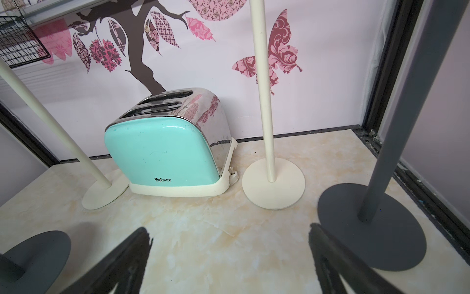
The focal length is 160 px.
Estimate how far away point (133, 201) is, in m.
0.43
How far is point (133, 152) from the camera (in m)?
0.34
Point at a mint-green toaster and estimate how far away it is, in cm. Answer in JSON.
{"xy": [170, 143], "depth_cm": 31.0}
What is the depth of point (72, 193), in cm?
50.7
